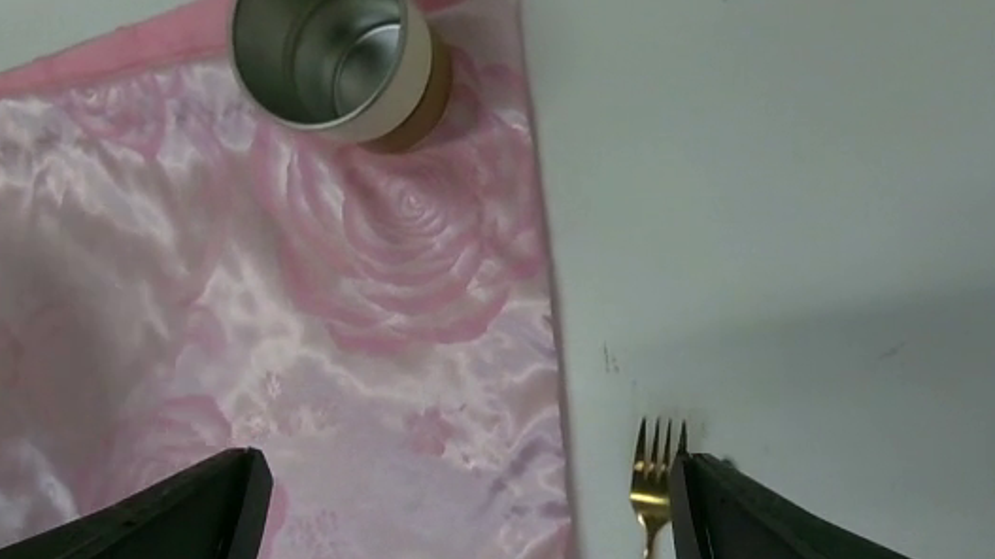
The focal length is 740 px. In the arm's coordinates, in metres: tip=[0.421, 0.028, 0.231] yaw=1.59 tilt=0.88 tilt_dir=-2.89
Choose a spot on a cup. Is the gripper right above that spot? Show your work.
Cup: pixel (337, 55)
Spot straight below the gripper: (606, 402)
Gap right in the image ≈ -0.131 m
Gap up in the image ≈ 0.171 m
Image right, in the arm's axes = (cos(yaw), sin(yaw)) = (cos(1.59), sin(1.59)) = (-0.019, 1.000)
Image up, in the arm's axes = (-sin(yaw), cos(yaw)) = (-1.000, -0.019)
Move = gap right · image right + gap up · image up = -0.131 · (-0.019, 1.000) + 0.171 · (-1.000, -0.019) = (-0.169, -0.134) m
Target = tip + move = (0.421, 0.028) + (-0.169, -0.134) = (0.252, -0.106) m
Distance to move = √((-0.169)² + (-0.134)²) = 0.216 m
Lined up (within 0.02 m)? 0.216 ≥ 0.02, so no
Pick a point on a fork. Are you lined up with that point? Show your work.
Fork: pixel (652, 463)
Spot straight below the gripper: (606, 402)
Gap right in the image ≈ 0.021 m
Gap up in the image ≈ -0.028 m
Image right, in the arm's axes = (cos(yaw), sin(yaw)) = (cos(1.59), sin(1.59)) = (-0.019, 1.000)
Image up, in the arm's axes = (-sin(yaw), cos(yaw)) = (-1.000, -0.019)
Move = gap right · image right + gap up · image up = 0.021 · (-0.019, 1.000) + (-0.028) · (-1.000, -0.019) = (0.028, 0.022) m
Target = tip + move = (0.421, 0.028) + (0.028, 0.022) = (0.449, 0.050) m
Distance to move = √(0.028² + 0.022²) = 0.036 m
Lined up (within 0.02 m)? 0.036 ≥ 0.02, so no
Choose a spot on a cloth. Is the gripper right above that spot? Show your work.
Cloth: pixel (134, 282)
Spot straight below the gripper: (606, 402)
Gap right in the image ≈ -0.258 m
Gap up in the image ≈ 0.062 m
Image right, in the arm's axes = (cos(yaw), sin(yaw)) = (cos(1.59), sin(1.59)) = (-0.019, 1.000)
Image up, in the arm's axes = (-sin(yaw), cos(yaw)) = (-1.000, -0.019)
Move = gap right · image right + gap up · image up = -0.258 · (-0.019, 1.000) + 0.062 · (-1.000, -0.019) = (-0.057, -0.259) m
Target = tip + move = (0.421, 0.028) + (-0.057, -0.259) = (0.364, -0.231) m
Distance to move = √((-0.057)² + (-0.259)²) = 0.265 m
Lined up (within 0.02 m)? 0.265 ≥ 0.02, so no
